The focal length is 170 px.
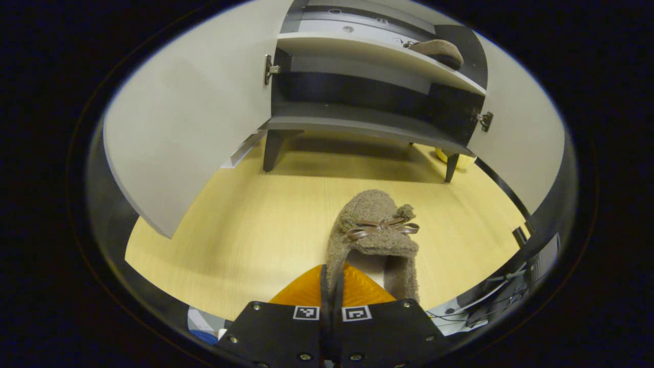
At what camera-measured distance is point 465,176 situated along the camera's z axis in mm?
418

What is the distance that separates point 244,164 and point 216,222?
181mm

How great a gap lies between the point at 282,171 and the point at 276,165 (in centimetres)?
3.1

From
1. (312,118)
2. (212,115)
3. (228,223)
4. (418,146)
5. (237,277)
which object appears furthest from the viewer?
(418,146)

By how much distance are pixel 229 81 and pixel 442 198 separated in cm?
45.0

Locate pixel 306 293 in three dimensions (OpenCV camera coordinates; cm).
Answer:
(-1.5, 8.1, 8.8)

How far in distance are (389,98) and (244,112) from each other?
475mm

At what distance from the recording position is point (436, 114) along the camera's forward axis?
40.8 cm

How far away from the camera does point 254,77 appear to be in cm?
15.0

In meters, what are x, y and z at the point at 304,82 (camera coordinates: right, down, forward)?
(-0.073, -0.365, 0.400)

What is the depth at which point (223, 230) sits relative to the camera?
0.211 metres

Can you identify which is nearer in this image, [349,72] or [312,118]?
[312,118]

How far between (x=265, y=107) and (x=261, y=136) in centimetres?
26.7

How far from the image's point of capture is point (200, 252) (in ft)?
0.567

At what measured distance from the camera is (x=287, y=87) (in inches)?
15.92

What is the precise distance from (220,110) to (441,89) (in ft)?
1.995

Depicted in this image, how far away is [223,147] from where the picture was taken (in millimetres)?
135

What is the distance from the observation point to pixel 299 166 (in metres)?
0.356

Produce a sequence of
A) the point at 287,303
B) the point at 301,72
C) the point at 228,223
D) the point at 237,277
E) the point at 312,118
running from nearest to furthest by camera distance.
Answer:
the point at 287,303
the point at 237,277
the point at 228,223
the point at 312,118
the point at 301,72

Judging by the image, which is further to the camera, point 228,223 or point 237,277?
point 228,223

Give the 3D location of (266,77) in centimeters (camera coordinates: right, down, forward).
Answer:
(-9.2, -18.7, 17.8)

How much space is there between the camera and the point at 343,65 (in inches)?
14.44

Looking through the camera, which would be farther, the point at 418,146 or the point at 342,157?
the point at 418,146
